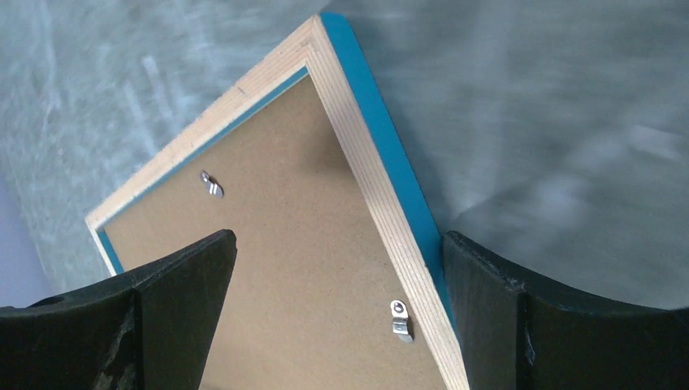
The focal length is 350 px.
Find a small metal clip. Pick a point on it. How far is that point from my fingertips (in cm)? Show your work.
Where the fingertips would meet: at (337, 237), depth ≈ 14.9 cm
Small metal clip: at (400, 316), depth ≈ 16.4 cm
Forward = object depth − fingertip depth = 16.4 − 14.9 = 1.5 cm
Right of the fingertips ≈ 2.9 cm
Down from the fingertips ≈ 3.9 cm
Total distance = √(forward² + right² + down²) = √(1.5² + 2.9² + 3.9²) = 5.1 cm
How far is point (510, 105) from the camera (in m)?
0.123
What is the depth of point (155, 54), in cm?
23.0
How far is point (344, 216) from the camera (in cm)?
16.6
